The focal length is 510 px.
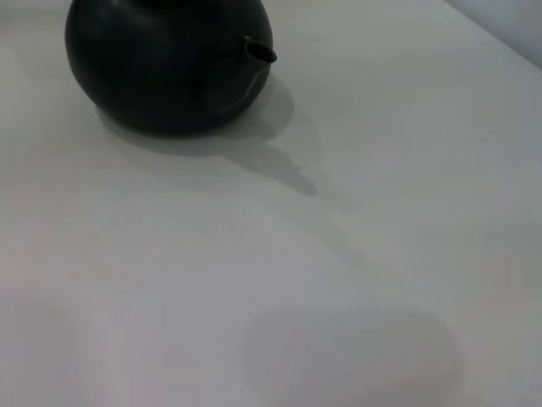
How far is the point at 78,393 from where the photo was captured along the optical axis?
0.21 meters

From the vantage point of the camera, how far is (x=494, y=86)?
0.42 m

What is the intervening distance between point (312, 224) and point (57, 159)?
161mm

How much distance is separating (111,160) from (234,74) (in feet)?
0.33

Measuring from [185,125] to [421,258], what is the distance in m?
0.16

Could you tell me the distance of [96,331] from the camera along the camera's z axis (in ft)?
0.77

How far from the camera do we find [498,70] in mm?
440

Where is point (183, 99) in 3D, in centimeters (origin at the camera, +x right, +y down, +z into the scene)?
(-5.4, -6.0, 29.6)

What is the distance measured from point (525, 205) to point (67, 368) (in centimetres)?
27.1

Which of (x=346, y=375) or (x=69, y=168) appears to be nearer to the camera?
(x=346, y=375)

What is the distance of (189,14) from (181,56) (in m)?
0.02

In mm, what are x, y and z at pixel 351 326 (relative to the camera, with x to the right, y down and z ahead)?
(36, 58, 247)

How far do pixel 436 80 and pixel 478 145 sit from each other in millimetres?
86

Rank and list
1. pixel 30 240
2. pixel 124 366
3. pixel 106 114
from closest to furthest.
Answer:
pixel 124 366, pixel 30 240, pixel 106 114

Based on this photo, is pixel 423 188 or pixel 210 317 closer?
pixel 210 317

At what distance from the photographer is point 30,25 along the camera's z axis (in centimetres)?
43.3

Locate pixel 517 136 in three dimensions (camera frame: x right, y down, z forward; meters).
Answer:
(0.172, -0.049, 0.372)

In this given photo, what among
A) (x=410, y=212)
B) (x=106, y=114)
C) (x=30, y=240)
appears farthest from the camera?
(x=106, y=114)

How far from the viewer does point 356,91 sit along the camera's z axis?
1.315 feet

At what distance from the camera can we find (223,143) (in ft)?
1.12

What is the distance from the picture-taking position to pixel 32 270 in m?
0.26

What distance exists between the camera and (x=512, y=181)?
33.6 centimetres

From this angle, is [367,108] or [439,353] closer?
[439,353]
